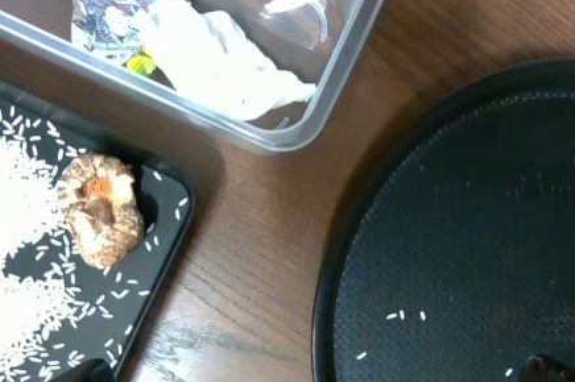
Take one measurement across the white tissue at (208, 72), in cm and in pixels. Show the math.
Real size ≈ 5.1 cm
Edge pixels: (188, 98), (242, 32)
Apparent size = sqrt((242 - 188)^2 + (98 - 32)^2) = 85 px
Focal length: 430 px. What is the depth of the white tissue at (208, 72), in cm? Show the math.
Distance = focal length * real size / apparent size = 430 * 5.1 / 85 = 25.8 cm
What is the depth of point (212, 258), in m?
0.268
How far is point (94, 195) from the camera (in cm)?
24.5
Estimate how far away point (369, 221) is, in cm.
27.6
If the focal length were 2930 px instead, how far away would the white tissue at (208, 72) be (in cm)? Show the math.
Distance = focal length * real size / apparent size = 2930 * 5.1 / 85 = 175.8 cm
